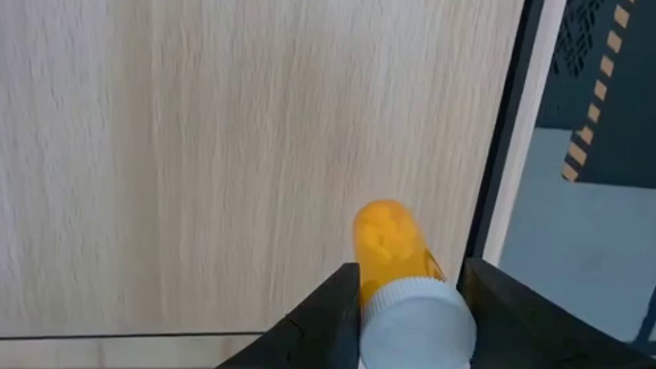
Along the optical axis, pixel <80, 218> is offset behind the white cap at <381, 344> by 7 centimetres.
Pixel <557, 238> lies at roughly 124 centimetres from the camera.
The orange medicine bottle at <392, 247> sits 12 centimetres from the camera.
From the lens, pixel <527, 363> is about 7 centimetres away.
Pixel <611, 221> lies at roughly 126 centimetres from the camera.
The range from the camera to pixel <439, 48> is 16 centimetres.
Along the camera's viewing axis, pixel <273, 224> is 17 centimetres out.
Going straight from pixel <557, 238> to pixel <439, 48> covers 129 centimetres.
